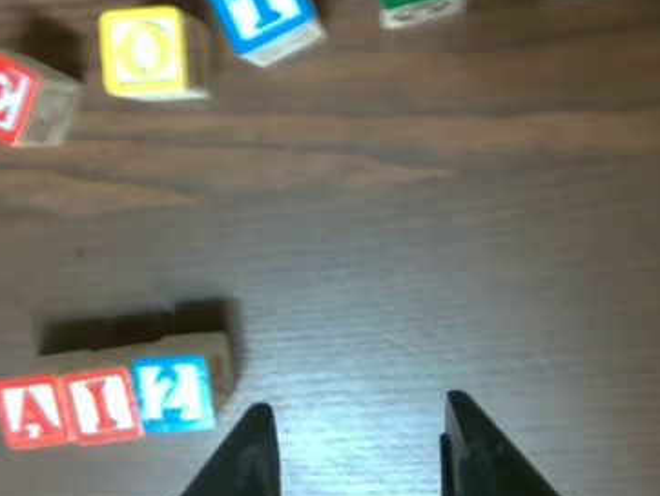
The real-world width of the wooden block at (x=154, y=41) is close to 39 mm.
